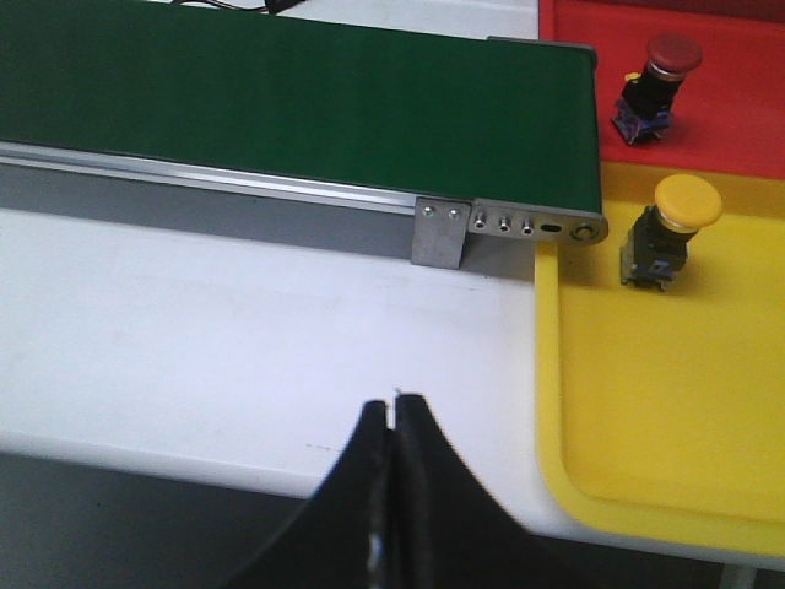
Q1. What distance lies between the yellow tray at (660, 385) and the tips of the gripper?
A1. 297 mm

Q2. Along the tool's pointing axis, how far past the tip is the yellow cap at (688, 201)?
A2. 242 mm

Q3. Test item: indicate whether the yellow cap at (688, 201) is located left or right of the gripper.
A3. Right

